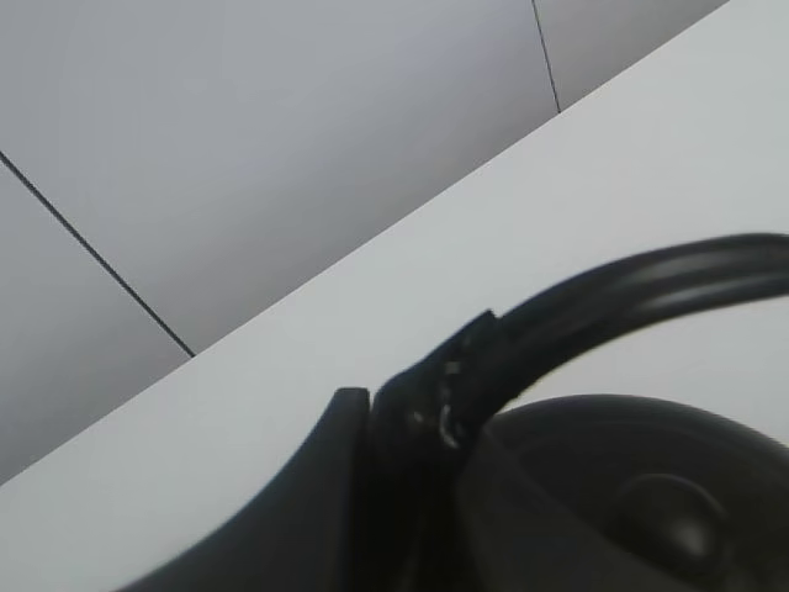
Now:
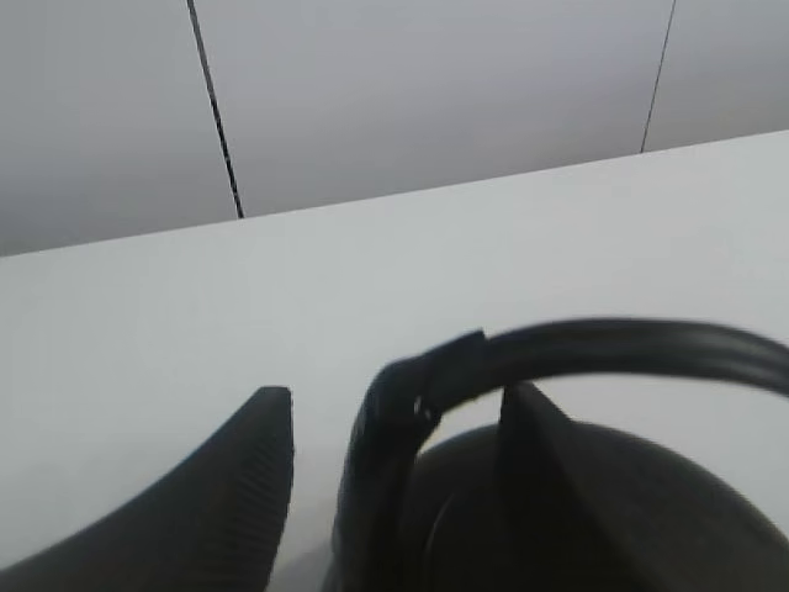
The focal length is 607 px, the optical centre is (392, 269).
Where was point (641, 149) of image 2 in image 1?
[558, 108]
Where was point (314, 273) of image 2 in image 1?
[269, 409]
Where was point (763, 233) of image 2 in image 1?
[695, 182]
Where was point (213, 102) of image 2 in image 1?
[113, 269]
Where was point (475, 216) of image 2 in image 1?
[407, 275]
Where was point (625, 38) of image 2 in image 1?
[490, 19]
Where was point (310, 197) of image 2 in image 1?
[253, 306]
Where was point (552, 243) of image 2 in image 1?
[489, 278]
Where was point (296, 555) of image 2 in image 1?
out of view
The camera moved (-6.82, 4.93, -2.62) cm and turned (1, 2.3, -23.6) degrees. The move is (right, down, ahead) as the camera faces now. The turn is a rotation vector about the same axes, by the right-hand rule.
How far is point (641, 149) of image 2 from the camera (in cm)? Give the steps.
Match in image 1: (558, 108)
Lens distortion: small
Corrected for the turn = (558, 108) rotated by (-1, -2.3, 23.6) degrees = (580, 194)
Disparity in x = 580 − 641 = -61 px
Pixels from centre = 580 − 392 = 188 px
Depth = (focal length × move right − pixels from centre × move ahead) / disparity = (607 × (-6.82) − 188 × (-2.62)) / (-61) = (-4139.74 − (-492.56)) / (-61) = -3647.18 / (-61) = 59.8 cm
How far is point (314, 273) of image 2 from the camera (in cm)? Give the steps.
Match in image 1: (269, 409)
Lens distortion: small
Corrected for the turn = (269, 409) rotated by (-1, -2.3, 23.6) degrees = (195, 355)
Disparity in x = 195 − 314 = -119 px
Pixels from centre = 195 − 392 = -197 px
Depth = (focal length × move right − pixels from centre × move ahead) / disparity = (607 × (-6.82) − (-197) × (-2.62)) / (-119) = (-4139.74 − 516.14) / (-119) = -4655.88 / (-119) = 39.1 cm
